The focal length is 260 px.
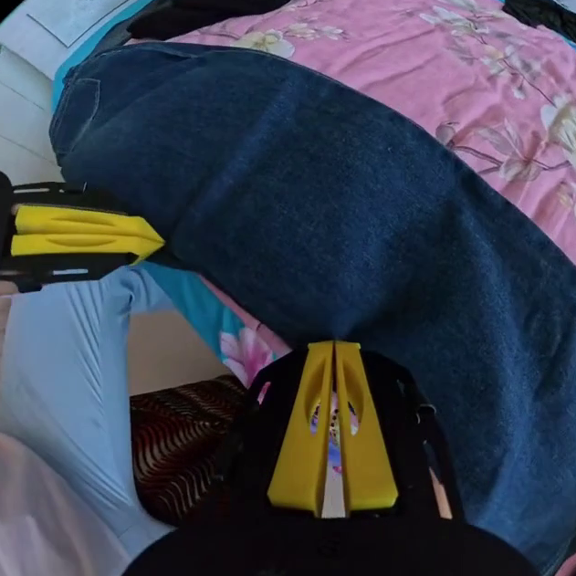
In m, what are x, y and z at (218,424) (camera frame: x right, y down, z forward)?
(-0.131, 0.232, 0.403)

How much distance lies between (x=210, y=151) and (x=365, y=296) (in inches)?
7.08

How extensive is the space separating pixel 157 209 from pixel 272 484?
23.7 cm

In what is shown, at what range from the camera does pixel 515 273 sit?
0.141m

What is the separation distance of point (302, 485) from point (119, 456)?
30.9cm

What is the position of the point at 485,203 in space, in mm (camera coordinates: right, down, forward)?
(144, -74, 156)

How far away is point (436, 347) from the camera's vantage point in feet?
0.483

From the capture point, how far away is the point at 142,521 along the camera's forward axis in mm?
179

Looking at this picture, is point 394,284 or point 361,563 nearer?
point 361,563

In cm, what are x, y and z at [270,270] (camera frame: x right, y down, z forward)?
(-1.3, -1.3, 18.6)

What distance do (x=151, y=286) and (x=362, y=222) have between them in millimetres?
329

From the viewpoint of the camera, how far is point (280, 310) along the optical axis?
187 mm

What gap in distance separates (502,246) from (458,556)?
0.644ft

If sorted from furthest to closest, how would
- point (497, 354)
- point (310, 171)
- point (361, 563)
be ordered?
point (310, 171), point (497, 354), point (361, 563)

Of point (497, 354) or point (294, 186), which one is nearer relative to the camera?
point (497, 354)

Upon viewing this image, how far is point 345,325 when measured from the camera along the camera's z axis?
0.170 m

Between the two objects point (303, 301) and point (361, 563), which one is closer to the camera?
point (361, 563)

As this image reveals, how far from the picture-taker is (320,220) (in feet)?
0.588

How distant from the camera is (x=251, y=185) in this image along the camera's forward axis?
7.75 inches

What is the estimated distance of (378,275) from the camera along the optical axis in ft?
0.551

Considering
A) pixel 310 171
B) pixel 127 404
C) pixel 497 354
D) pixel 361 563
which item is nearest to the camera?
pixel 361 563

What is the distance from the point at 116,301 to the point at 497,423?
426 millimetres

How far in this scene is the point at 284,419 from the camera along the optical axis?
0.074 meters
